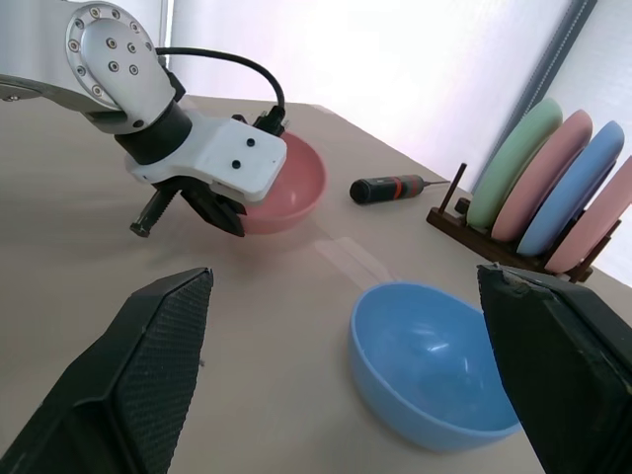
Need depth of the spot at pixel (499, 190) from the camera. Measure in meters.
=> About 0.490m.
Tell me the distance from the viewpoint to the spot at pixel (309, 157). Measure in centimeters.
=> About 39.4cm.
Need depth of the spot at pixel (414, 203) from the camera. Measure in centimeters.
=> About 63.0cm.
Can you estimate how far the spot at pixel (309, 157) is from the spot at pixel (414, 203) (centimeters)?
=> About 29.0cm.
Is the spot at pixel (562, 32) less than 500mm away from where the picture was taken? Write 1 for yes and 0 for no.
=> 0
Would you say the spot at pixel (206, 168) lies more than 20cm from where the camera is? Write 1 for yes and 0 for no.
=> 1
